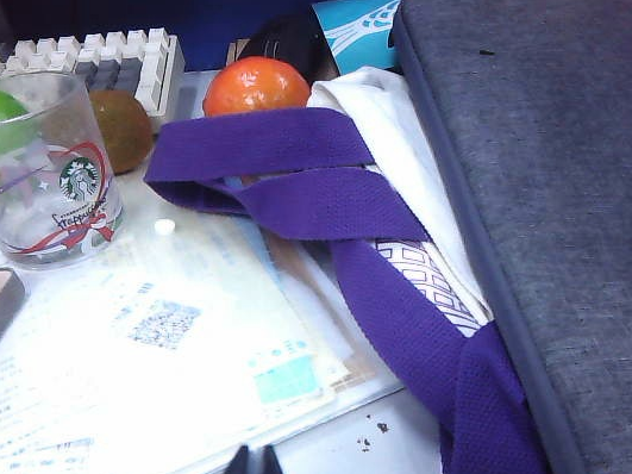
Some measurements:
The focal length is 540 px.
i need the depth for point (244, 105)
Answer in inches. Tell me briefly. About 14.4 inches.
How far off is point (343, 214) from point (565, 220)? Answer in inches. Tell me briefly. Somewhere around 3.7 inches.
Give me the depth of point (457, 136). Answer in inches. Tell me briefly. Roughly 10.7 inches from the viewpoint.
Can you tell me whether point (517, 153) or point (543, 230) is closer to the camera? Answer in a sentence. Point (543, 230) is in front.
